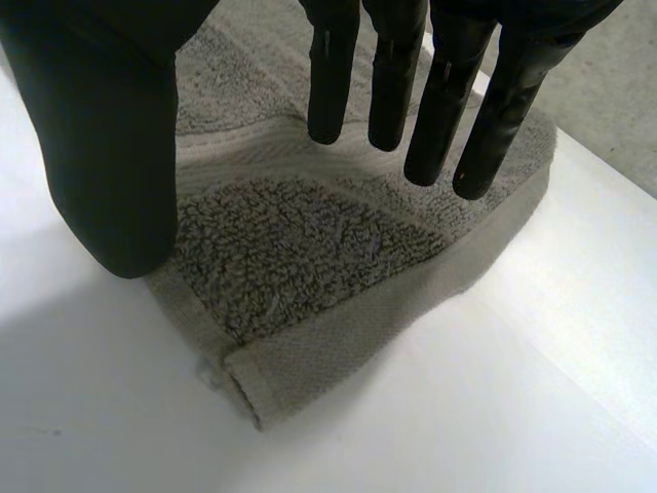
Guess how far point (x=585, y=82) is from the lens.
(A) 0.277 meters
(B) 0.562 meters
B
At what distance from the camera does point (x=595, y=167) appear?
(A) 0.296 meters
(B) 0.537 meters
B
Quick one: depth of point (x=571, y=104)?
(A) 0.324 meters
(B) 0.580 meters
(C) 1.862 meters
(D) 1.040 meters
B
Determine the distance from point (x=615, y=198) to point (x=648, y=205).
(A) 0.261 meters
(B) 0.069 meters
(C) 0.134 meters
B
